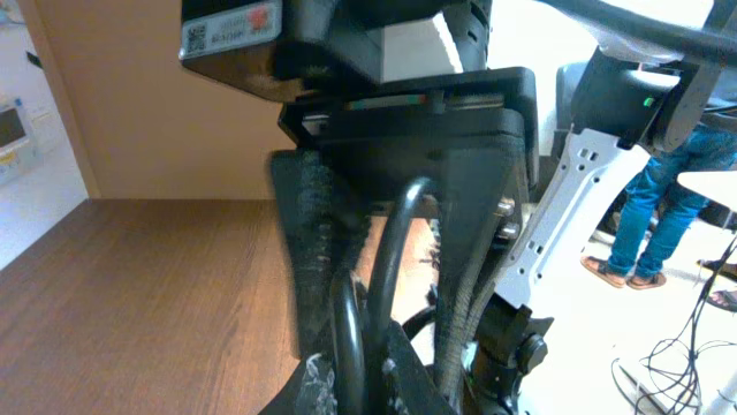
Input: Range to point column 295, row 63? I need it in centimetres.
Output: 10.1 cm
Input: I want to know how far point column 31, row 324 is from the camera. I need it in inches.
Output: 21.4 in
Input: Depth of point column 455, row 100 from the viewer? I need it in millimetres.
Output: 124 mm
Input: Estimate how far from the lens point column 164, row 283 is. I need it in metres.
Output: 0.642 m
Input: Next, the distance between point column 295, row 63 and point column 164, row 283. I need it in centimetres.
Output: 65.9 cm
